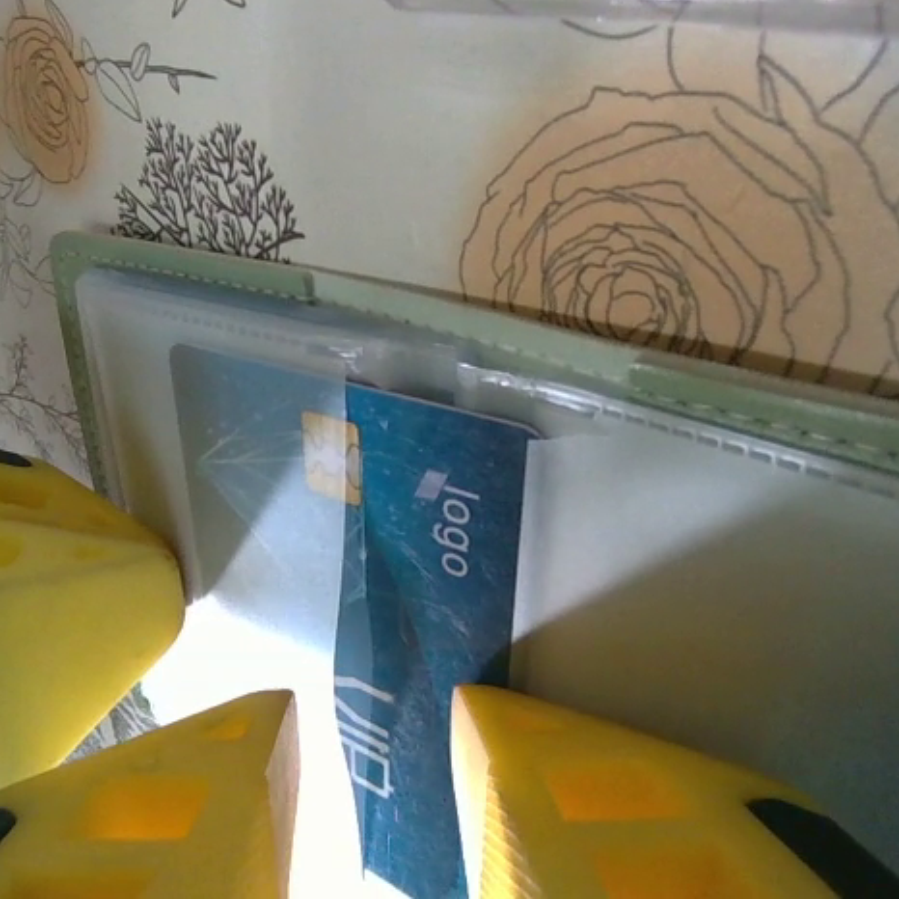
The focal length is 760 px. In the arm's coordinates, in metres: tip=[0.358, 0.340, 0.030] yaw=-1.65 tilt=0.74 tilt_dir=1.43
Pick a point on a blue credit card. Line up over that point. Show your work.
Blue credit card: pixel (440, 552)
Going straight down, the gripper lands at: (420, 687)
Offset right in the image ≈ 0.003 m
Offset up in the image ≈ 0.022 m
Image right, in the arm's axes = (cos(yaw), sin(yaw)) = (cos(-1.65), sin(-1.65)) = (-0.079, -0.997)
Image up, in the arm's axes = (-sin(yaw), cos(yaw)) = (0.997, -0.079)
Move = offset right · image right + offset up · image up = 0.003 · (-0.079, -0.997) + 0.022 · (0.997, -0.079) = (0.022, -0.005) m
Target = tip + move = (0.358, 0.340) + (0.022, -0.005) = (0.380, 0.335) m
Distance to move = √(0.022² + (-0.005)²) = 0.023 m
Lined up already (within 0.02 m)? 0.023 ≥ 0.02, so no
